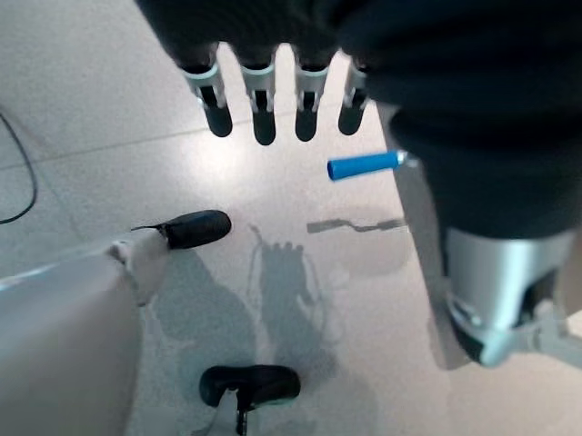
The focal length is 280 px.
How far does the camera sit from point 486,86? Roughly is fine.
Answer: ~0.07 meters
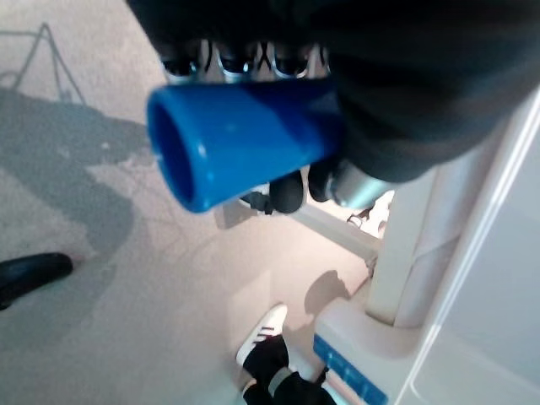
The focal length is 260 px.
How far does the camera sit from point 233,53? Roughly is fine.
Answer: ~0.11 meters
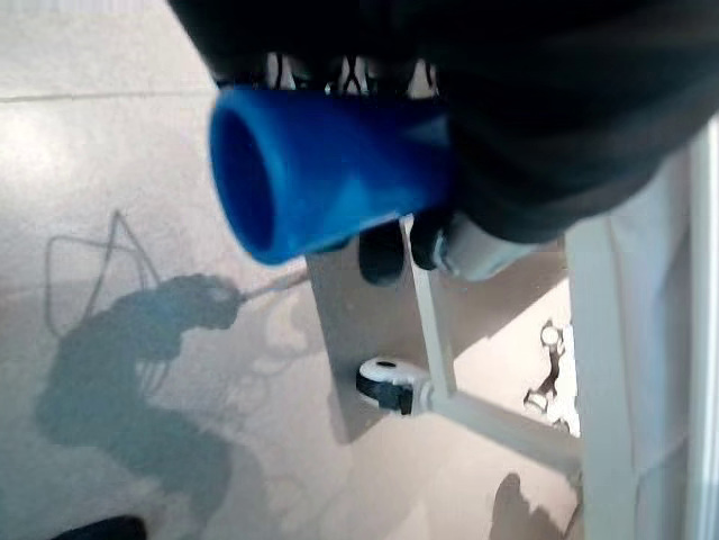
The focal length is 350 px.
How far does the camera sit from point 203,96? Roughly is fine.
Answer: ~0.53 meters
